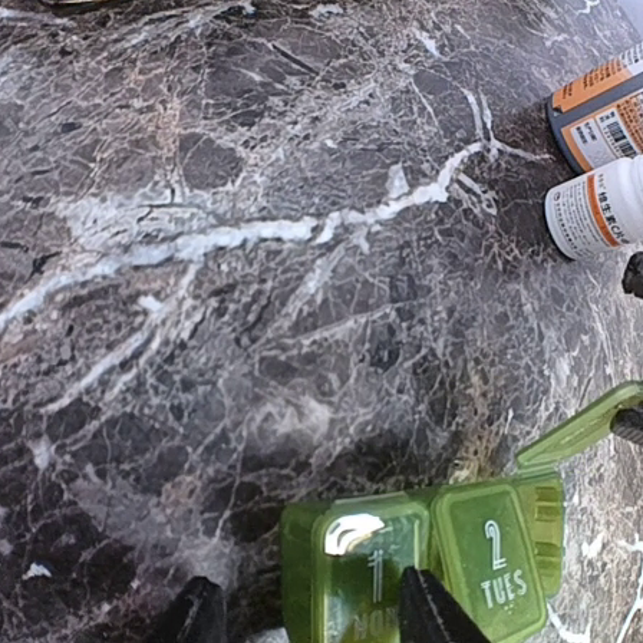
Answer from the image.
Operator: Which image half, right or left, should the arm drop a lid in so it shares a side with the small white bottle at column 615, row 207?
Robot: right
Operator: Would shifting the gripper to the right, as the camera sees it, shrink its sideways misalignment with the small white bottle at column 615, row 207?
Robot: yes
